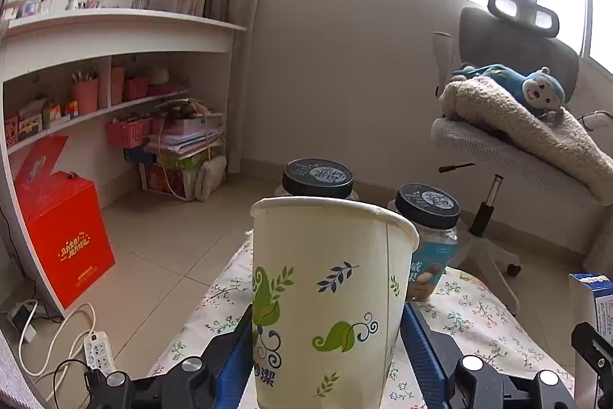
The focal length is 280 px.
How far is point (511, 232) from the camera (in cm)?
119.7
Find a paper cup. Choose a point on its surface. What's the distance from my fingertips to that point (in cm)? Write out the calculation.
Where the fingertips would meet: pixel (331, 313), depth ~ 13.1 cm
Paper cup: pixel (331, 262), depth ~ 8.5 cm
Ahead = object depth - fingertip depth = 8.5 - 13.1 = -4.6 cm
Right of the fingertips ~ 0.0 cm
Down from the fingertips ~ -2.8 cm
Distance = sqrt(ahead**2 + right**2 + down**2) = sqrt((-4.6)**2 + 0.0**2 + (-2.8)**2) = 5.4 cm
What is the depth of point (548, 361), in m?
0.355
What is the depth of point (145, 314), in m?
0.582
